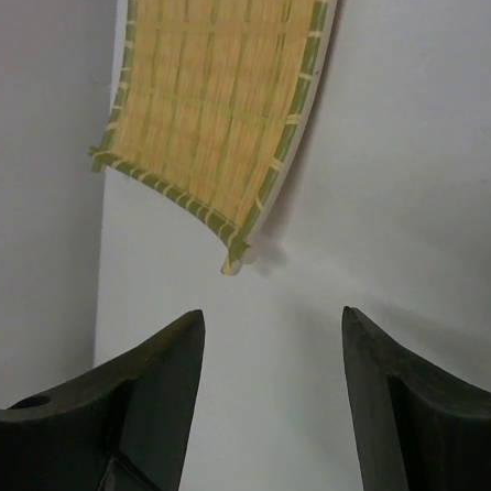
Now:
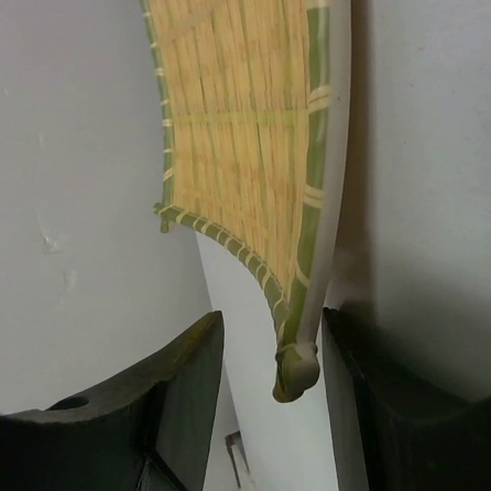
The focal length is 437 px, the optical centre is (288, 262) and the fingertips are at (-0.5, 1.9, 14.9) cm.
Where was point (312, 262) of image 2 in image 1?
[267, 198]
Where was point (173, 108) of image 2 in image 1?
[134, 76]
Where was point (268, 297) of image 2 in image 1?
[210, 225]
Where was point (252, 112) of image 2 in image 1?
[229, 108]
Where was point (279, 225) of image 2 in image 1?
[233, 181]
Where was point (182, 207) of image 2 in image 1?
[120, 155]
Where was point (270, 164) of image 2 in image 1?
[235, 143]
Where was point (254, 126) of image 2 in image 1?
[228, 116]
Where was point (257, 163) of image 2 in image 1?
[221, 140]
